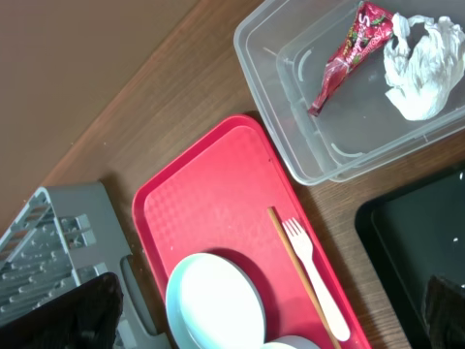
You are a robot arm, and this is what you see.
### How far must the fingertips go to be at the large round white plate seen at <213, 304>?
42.7 cm.

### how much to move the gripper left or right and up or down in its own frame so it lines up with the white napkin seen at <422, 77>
Right: 14.2 cm and up: 3.1 cm.

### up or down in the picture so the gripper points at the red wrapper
Up.

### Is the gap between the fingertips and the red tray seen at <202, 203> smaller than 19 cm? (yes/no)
No.

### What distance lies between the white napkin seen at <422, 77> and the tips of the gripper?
28.0 cm.

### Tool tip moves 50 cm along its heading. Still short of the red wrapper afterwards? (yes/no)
No.

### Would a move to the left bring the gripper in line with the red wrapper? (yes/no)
No.

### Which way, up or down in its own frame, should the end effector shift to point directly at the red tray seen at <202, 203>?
Down.

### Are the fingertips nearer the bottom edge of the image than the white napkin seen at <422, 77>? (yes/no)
Yes.

